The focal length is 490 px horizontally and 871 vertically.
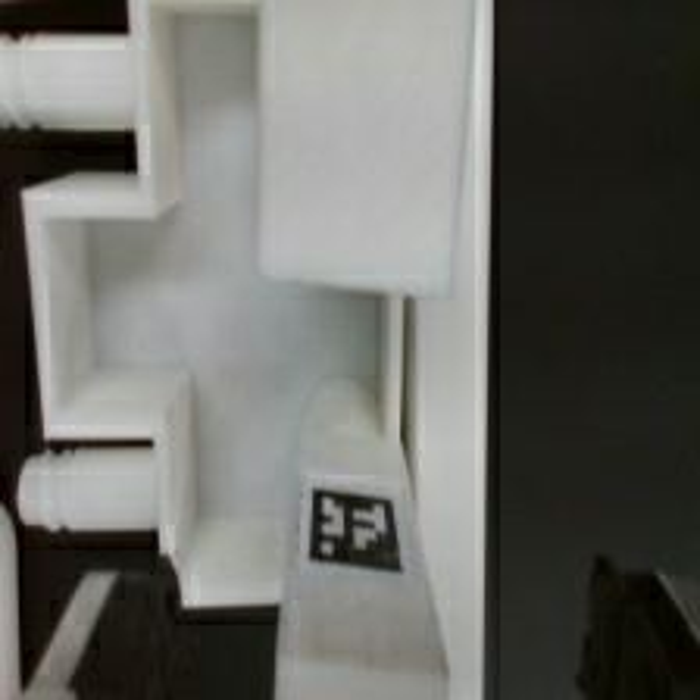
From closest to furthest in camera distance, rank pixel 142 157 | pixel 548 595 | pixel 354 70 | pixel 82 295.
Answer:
pixel 354 70, pixel 142 157, pixel 82 295, pixel 548 595

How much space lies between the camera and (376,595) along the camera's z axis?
9.9cm

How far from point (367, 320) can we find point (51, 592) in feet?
0.414

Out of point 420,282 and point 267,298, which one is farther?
point 267,298

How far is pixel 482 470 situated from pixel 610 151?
0.074m

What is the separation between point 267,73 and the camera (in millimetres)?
71

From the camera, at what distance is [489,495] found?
0.584 feet

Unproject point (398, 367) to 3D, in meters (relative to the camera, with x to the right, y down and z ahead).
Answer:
(0.012, 0.004, 0.141)

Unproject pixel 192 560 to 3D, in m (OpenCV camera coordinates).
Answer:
(-0.052, 0.039, 0.158)

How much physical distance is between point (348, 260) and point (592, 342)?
0.416ft

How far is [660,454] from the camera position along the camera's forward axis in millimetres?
178

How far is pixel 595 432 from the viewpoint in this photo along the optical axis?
0.577 feet

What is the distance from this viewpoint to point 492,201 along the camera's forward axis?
16.2cm

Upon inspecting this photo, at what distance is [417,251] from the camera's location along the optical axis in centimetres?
7.5

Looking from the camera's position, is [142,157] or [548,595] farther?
[548,595]

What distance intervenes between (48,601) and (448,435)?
0.147 m

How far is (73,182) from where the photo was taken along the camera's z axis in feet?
0.466

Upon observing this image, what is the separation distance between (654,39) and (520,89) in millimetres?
43

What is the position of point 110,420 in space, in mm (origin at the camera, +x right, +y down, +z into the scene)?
(-70, 12, 142)

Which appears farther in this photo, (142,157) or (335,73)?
(142,157)

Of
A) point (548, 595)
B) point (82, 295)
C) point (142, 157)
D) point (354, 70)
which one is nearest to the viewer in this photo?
point (354, 70)

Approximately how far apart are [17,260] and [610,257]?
0.640ft

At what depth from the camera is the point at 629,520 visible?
18.2 centimetres
